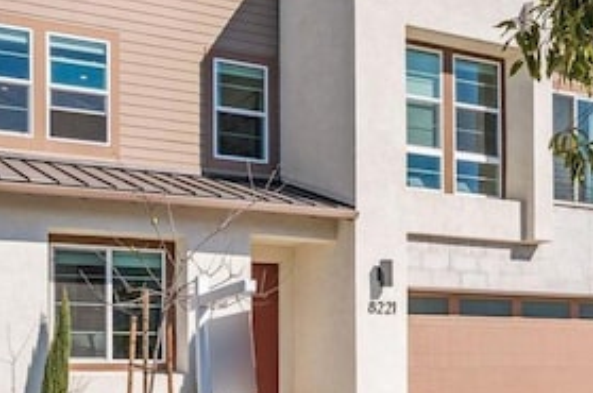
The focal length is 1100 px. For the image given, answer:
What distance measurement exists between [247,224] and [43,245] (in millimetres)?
2737

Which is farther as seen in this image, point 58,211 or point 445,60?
point 445,60

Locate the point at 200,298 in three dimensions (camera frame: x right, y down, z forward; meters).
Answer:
(-0.87, 0.93, 10.06)

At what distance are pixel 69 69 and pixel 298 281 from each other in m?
4.53

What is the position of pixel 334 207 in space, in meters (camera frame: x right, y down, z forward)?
(0.53, 0.15, 15.22)

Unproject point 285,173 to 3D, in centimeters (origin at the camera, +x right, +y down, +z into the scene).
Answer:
(-16, -36, 1667)

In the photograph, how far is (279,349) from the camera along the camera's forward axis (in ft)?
54.1

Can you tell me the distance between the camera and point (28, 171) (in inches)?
545

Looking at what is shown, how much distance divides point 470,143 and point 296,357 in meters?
4.26

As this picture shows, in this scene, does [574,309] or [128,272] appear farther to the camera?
[574,309]

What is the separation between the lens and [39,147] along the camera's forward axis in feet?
49.0

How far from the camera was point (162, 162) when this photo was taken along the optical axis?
1584cm

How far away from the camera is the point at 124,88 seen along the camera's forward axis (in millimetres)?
15624

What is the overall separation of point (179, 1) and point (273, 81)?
1.90 m

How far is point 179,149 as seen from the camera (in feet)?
52.6

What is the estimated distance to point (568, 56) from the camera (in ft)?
20.6

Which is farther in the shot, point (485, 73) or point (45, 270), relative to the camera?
point (485, 73)

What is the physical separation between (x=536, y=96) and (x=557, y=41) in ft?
34.6

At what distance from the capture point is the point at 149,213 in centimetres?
1435

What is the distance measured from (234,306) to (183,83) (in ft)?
11.3

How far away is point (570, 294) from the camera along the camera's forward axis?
1769cm
